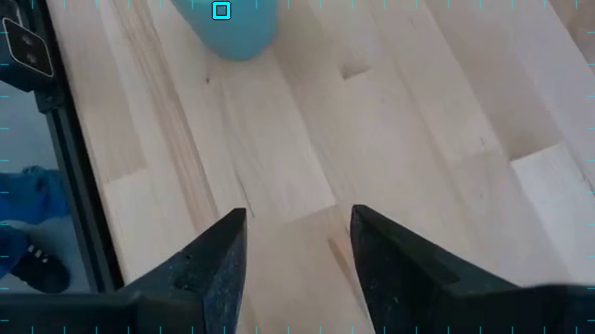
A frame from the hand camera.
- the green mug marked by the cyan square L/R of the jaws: left
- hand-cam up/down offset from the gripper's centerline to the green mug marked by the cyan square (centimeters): up by 7
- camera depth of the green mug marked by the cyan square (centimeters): 22
